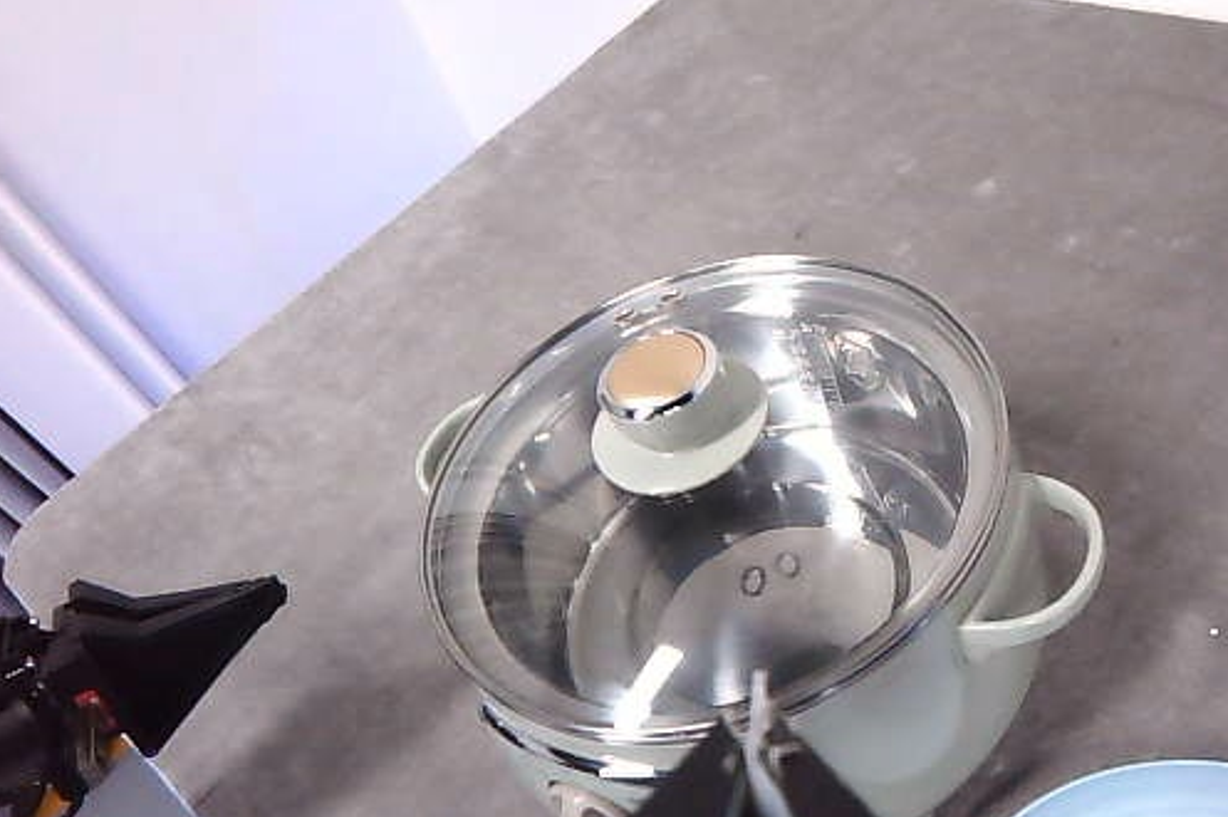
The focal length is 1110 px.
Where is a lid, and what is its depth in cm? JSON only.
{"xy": [602, 560], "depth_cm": 53.9}
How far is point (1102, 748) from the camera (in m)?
0.47
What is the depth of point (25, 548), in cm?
76.0
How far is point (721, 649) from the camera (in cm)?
53.4
